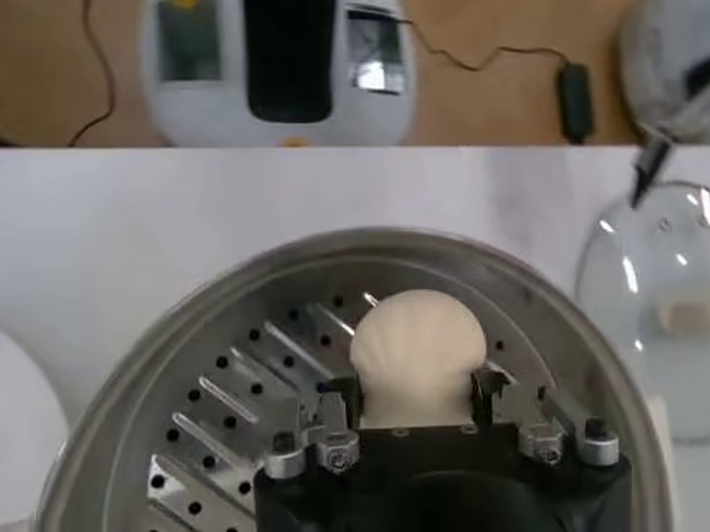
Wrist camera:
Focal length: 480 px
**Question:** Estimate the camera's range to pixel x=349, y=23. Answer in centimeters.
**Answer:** 103.2cm

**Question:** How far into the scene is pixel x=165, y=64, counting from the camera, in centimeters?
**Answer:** 92.9cm

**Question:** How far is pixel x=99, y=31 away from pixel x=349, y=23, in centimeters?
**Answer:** 56.9cm

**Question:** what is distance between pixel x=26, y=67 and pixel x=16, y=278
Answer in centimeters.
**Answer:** 93.3cm

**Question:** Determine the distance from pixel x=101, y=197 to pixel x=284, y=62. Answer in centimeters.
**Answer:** 57.4cm

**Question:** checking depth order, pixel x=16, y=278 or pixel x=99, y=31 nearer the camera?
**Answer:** pixel x=16, y=278

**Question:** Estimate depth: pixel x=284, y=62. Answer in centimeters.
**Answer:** 88.4cm

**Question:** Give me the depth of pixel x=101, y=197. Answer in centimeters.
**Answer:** 40.9cm

